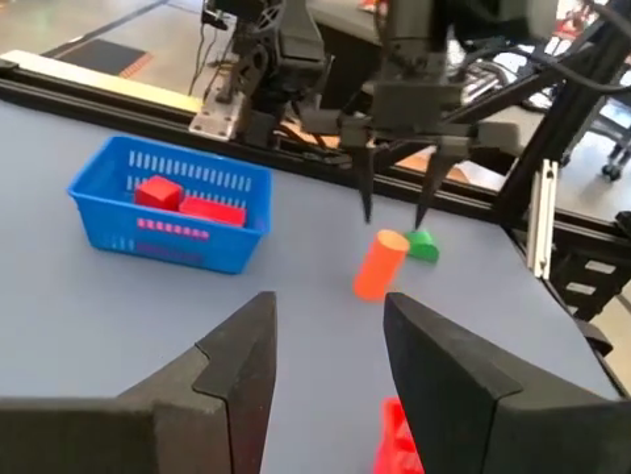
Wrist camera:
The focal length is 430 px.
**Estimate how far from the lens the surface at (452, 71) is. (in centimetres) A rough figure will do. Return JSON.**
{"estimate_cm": 32}

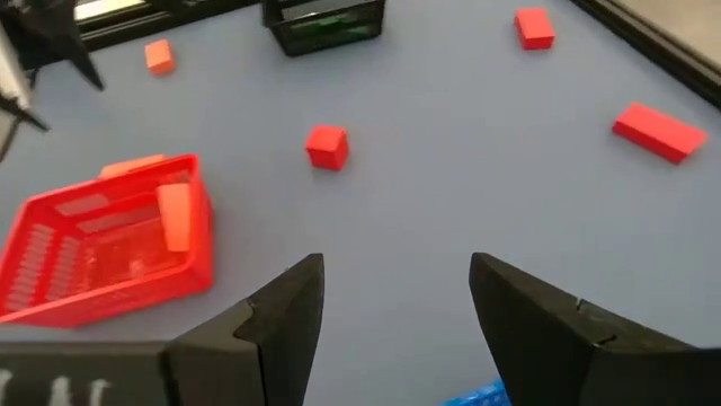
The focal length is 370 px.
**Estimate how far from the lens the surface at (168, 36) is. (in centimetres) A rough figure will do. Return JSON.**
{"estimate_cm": 52}

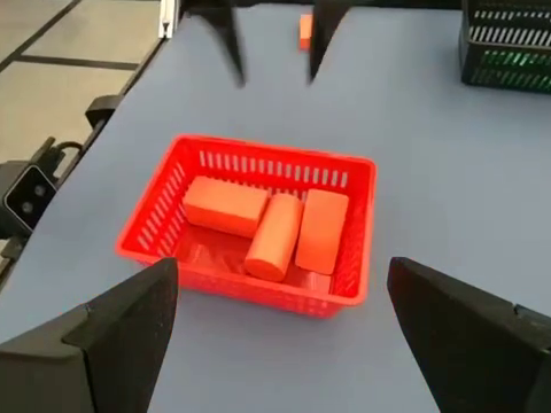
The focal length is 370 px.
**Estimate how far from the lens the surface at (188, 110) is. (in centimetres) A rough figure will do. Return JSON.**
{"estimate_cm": 38}

